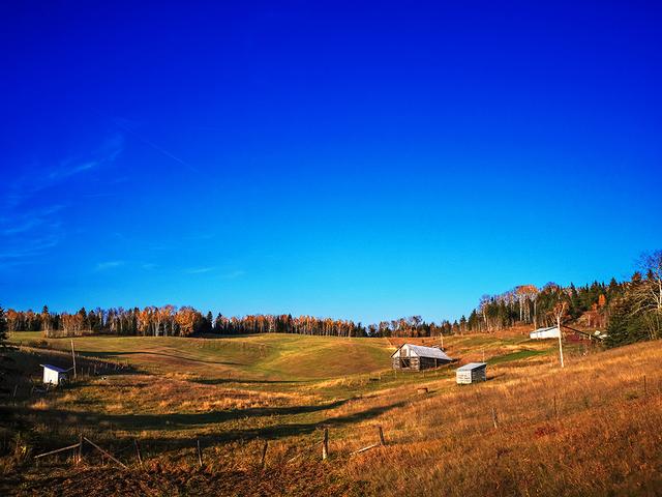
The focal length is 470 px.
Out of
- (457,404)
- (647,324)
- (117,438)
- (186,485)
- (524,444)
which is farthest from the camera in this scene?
(647,324)

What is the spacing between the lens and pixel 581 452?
13203 mm

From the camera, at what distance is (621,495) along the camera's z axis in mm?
9969

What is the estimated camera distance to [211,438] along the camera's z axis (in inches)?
1141

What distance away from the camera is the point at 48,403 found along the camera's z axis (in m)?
40.3

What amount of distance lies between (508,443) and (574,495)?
586 centimetres

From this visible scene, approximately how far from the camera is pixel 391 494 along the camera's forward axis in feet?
46.4

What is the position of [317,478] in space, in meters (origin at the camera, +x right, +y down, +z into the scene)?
(-0.54, 8.95, 18.14)

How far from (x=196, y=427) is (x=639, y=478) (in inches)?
1166

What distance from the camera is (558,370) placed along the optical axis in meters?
43.8

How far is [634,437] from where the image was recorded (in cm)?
1325

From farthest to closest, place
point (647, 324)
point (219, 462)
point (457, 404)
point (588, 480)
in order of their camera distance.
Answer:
point (647, 324) > point (457, 404) > point (219, 462) > point (588, 480)

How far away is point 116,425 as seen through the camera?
108 feet

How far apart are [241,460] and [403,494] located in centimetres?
1109

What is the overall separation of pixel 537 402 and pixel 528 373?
23462 mm

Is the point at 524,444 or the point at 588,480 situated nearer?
the point at 588,480

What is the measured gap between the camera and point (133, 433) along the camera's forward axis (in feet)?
97.8

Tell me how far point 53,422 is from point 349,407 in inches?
935

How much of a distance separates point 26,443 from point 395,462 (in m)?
17.6

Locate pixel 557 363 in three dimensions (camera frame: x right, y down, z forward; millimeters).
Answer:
(26462, 13503, 54625)

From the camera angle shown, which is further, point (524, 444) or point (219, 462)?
point (219, 462)

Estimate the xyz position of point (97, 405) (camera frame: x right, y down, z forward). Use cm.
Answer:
(-2115, 1421, 4231)

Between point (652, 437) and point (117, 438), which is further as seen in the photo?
point (117, 438)
